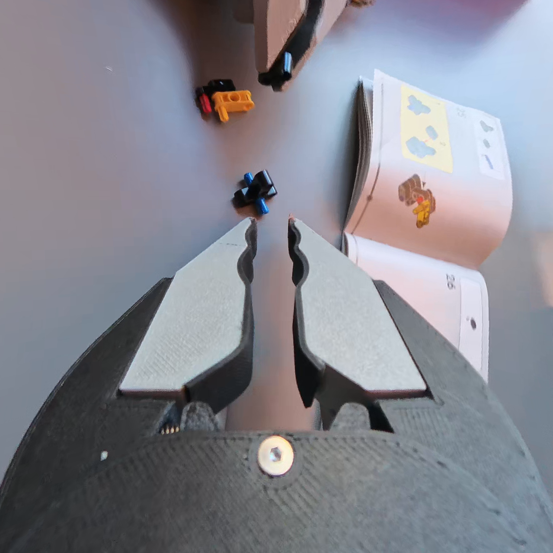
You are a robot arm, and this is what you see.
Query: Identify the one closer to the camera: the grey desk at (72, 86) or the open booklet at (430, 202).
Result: In the depth comparison of the grey desk at (72, 86) and the open booklet at (430, 202), the closer one is the grey desk.
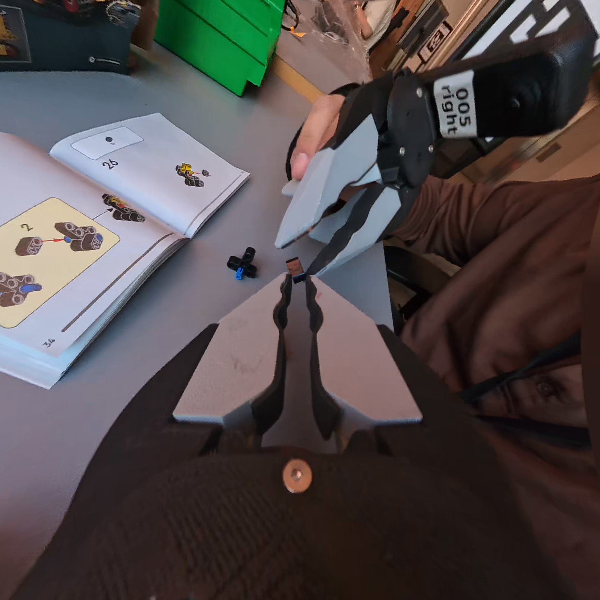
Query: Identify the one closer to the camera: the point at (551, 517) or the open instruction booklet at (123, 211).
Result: In the depth comparison of the point at (551, 517) and the open instruction booklet at (123, 211), the closer one is the open instruction booklet at (123, 211).
